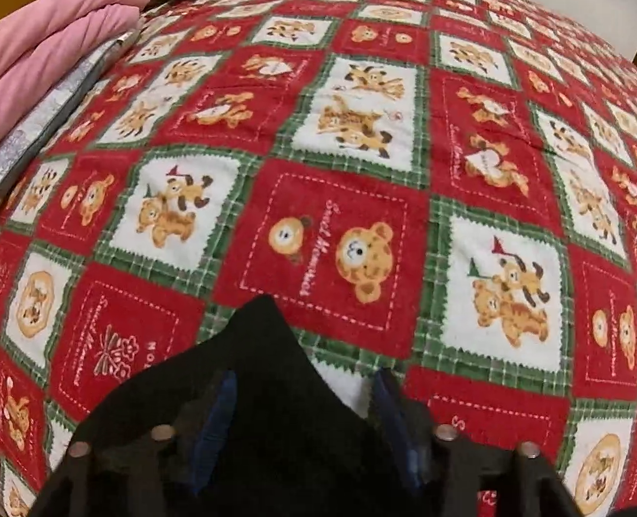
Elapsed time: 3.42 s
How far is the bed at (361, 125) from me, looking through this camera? 7.2 inches, roughly.
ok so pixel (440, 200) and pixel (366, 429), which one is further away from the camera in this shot The farther one is pixel (440, 200).
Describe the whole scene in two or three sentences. A wide cloth printed with teddy bears in red, white and green patches fills most of the view. Folded pink fabric lies at the upper left, and a dark piece of cloth sits at the bottom between the black gripper parts.
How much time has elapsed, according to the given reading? The elapsed time is 3.42 s.
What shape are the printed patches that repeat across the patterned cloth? Roughly square
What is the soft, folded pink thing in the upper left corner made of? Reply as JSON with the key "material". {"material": "fabric"}
